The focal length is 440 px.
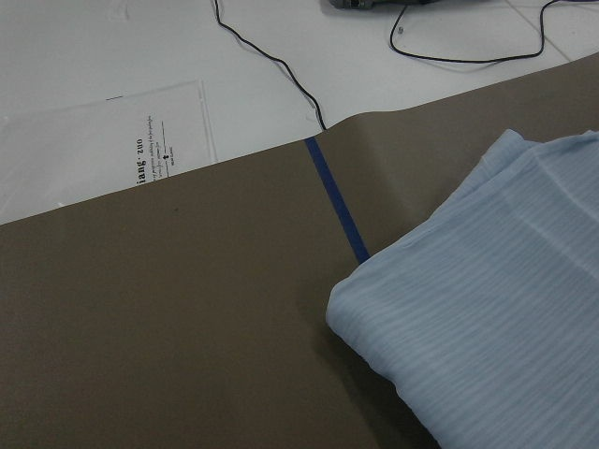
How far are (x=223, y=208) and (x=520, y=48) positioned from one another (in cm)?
51.0

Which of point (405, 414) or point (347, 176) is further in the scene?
point (347, 176)

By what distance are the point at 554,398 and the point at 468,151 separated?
210 mm

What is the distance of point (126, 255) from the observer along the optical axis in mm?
356

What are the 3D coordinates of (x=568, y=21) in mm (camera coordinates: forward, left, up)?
(639, -397, 304)

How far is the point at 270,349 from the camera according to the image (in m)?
0.307

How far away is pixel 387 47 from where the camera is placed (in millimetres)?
635

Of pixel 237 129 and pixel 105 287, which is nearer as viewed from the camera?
pixel 105 287

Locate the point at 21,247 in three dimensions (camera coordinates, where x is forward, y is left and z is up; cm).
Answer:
(36.8, 23.6, -1.7)

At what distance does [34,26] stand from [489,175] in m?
0.764

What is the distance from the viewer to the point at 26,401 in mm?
299

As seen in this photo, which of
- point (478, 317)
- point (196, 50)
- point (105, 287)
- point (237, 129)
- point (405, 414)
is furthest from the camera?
point (196, 50)

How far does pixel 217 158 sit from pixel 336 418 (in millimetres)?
354

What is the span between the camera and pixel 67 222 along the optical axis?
37.8cm

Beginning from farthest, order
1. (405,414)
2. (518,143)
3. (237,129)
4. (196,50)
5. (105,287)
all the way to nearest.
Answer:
(196,50) → (237,129) → (518,143) → (105,287) → (405,414)

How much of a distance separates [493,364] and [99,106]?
576 mm

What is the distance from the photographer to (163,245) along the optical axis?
0.358 meters

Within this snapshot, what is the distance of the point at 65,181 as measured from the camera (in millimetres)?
533

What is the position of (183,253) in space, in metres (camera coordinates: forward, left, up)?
(0.353, 0.094, -0.021)

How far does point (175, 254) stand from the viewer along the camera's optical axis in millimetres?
353

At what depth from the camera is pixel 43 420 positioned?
0.955 ft

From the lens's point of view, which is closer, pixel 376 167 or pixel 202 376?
pixel 202 376

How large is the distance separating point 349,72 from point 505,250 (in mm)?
376
